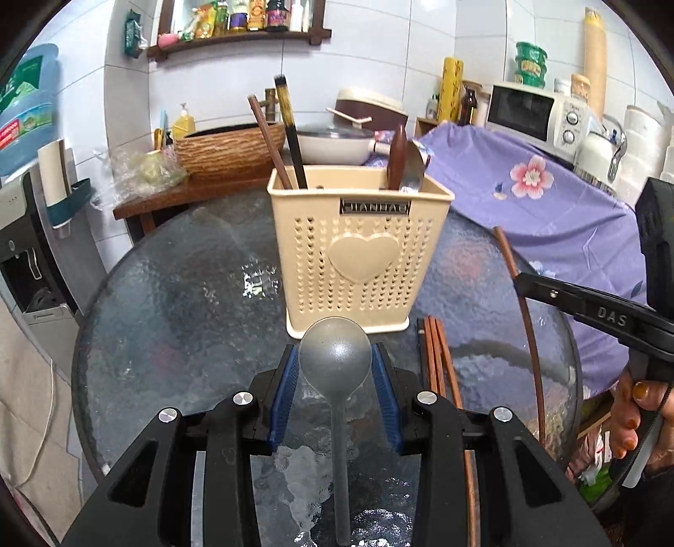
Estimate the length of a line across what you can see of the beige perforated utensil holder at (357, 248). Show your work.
Actual span ≈ 13.0 cm
Edges: (279, 254), (437, 242)
Span in the image = √((437 - 279)² + (254 - 242)²) = 158 px
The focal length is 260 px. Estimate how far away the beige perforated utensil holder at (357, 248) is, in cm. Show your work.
Distance from the camera = focal length · actual span / span in the image = 260 · 13.0 / 158 = 21.4 cm
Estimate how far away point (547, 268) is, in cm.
53.7
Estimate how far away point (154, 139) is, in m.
0.757
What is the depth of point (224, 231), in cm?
43.6
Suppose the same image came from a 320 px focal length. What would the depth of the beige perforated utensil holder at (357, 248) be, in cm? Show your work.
Distance from the camera = focal length · actual span / span in the image = 320 · 13.0 / 158 = 26.3 cm
